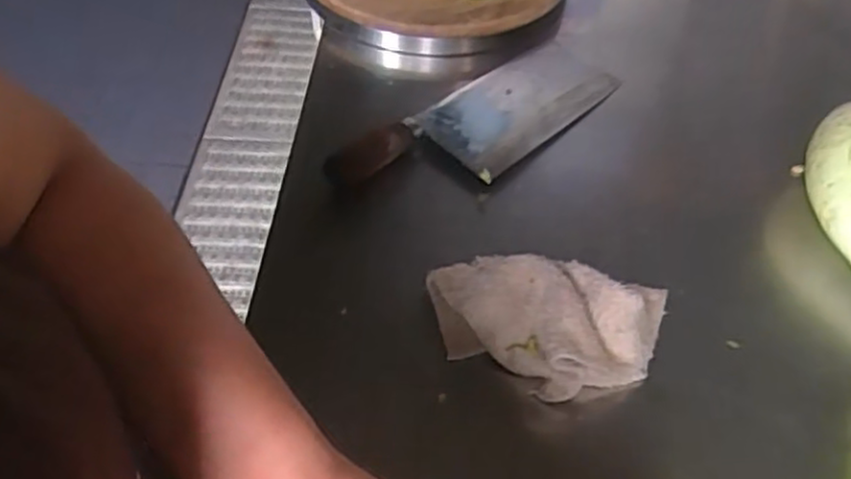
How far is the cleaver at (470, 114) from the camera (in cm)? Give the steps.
Edge pixels: (338, 185), (584, 62)
Real span ≈ 27.5 cm
Span in the image = √((584 − 338)² + (185 − 62)²) = 275 px
Focal length ≈ 720 px
Depth = focal length × real span ÷ span in the image = 720 × 27.5 ÷ 275 = 72.0 cm
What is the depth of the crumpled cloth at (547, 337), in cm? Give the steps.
Edge pixels: (425, 282), (653, 354)
Real span ≈ 18.1 cm
Span in the image = √((653 − 425)² + (354 − 282)²) = 239 px
Depth = focal length × real span ÷ span in the image = 720 × 18.1 ÷ 239 = 54.5 cm
